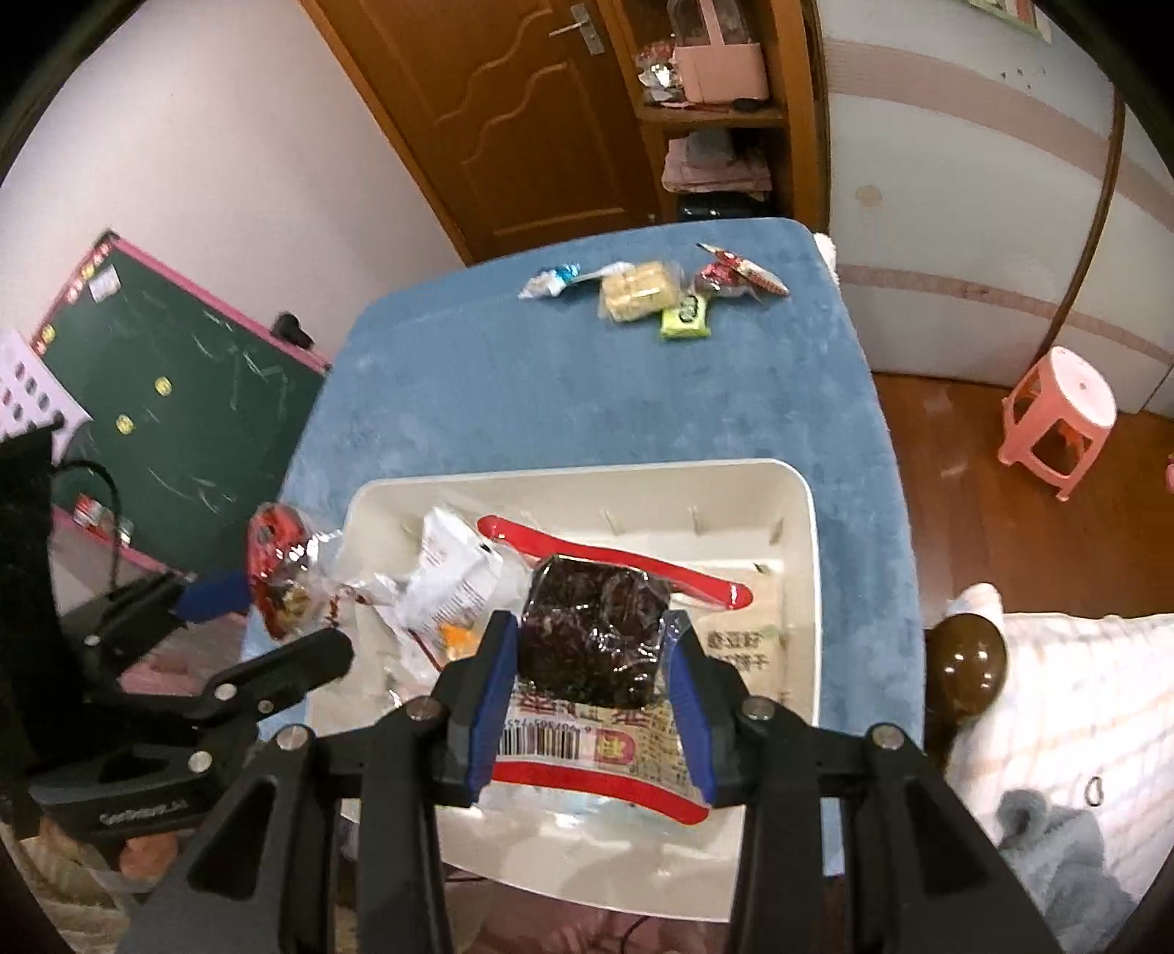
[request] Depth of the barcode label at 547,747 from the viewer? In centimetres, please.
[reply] ~12.2 centimetres
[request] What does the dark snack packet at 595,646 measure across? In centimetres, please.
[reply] ~3.7 centimetres
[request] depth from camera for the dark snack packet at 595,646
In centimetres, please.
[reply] ~11.6 centimetres
